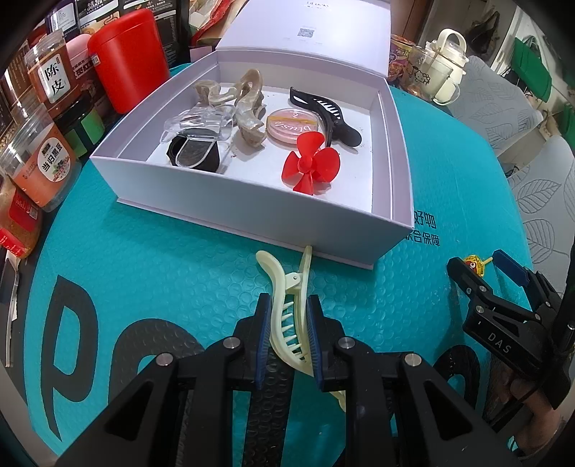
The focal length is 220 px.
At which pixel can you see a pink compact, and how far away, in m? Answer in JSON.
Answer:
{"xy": [293, 124], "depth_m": 0.187}

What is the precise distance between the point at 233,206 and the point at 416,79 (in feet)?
1.36

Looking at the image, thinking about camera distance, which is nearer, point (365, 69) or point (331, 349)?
point (331, 349)

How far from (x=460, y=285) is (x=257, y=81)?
26.1 centimetres

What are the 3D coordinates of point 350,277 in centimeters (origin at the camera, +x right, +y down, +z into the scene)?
(4.5, 2.4, 14.7)

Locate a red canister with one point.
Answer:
(125, 58)

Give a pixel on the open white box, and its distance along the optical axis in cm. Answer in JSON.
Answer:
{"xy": [251, 200], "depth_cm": 11.4}

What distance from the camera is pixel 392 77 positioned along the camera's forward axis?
321 millimetres

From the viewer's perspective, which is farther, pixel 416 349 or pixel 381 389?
pixel 416 349

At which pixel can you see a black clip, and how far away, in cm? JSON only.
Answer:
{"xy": [329, 115], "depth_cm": 19.2}

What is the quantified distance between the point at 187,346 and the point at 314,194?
0.470 ft

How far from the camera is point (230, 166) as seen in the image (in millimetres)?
175

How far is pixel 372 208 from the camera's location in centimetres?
16.9

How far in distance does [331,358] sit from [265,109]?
0.24 metres

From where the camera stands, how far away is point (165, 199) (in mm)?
133

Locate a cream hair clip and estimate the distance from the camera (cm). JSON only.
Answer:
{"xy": [292, 305], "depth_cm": 12.7}

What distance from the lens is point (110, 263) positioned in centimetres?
13.2

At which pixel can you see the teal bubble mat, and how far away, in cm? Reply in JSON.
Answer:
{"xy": [161, 259], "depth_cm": 13.9}

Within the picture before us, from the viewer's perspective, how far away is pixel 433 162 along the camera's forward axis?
8.38 inches

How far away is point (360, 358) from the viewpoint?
0.217 ft

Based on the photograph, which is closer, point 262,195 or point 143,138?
point 262,195

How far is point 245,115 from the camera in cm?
16.2

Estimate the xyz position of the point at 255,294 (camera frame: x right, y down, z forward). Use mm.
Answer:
(-20, 33, 136)
